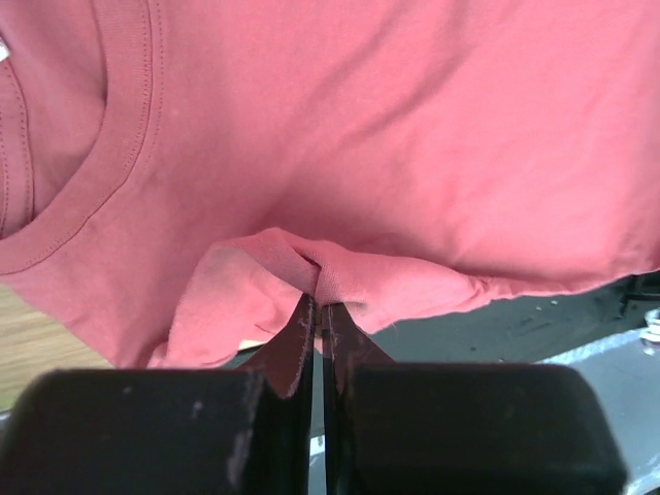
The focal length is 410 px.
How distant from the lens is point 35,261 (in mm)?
189

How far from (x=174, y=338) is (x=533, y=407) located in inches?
8.31

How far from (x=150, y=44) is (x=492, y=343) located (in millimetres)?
329

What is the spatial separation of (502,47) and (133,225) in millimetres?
221

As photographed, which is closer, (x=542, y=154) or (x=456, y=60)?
(x=456, y=60)

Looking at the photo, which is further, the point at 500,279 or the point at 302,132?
the point at 500,279

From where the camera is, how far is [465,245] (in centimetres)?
28.8

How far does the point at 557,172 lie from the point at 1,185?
1.065ft

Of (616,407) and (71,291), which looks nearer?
(71,291)

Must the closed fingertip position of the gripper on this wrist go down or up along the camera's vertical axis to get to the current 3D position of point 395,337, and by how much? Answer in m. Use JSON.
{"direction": "down", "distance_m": 0.048}

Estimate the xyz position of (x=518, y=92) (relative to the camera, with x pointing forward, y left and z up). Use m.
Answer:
(0.242, -0.113, 0.095)

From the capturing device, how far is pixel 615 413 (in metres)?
0.518

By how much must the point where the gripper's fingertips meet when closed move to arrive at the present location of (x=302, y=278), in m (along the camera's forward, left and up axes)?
(0.003, 0.007, 0.007)

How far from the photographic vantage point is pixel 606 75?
260mm

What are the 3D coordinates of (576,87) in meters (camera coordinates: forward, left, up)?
(0.256, -0.158, 0.104)

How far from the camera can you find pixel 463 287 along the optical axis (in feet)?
0.914

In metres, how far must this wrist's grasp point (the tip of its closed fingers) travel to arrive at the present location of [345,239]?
0.104

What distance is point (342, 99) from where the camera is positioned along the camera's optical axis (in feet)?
0.682

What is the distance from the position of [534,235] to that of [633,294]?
17.2 cm

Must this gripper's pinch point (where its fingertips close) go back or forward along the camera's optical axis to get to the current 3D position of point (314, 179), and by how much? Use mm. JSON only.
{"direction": "forward", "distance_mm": 74}

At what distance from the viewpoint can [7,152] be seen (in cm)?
16.9

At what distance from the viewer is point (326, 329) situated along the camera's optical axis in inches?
4.15

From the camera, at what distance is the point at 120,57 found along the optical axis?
0.166m

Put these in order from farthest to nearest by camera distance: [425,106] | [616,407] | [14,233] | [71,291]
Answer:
[616,407] → [425,106] → [71,291] → [14,233]

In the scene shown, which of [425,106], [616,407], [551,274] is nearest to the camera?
[425,106]

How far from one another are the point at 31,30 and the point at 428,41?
0.176 metres

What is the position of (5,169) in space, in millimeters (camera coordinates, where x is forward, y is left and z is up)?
(171, 139, 34)
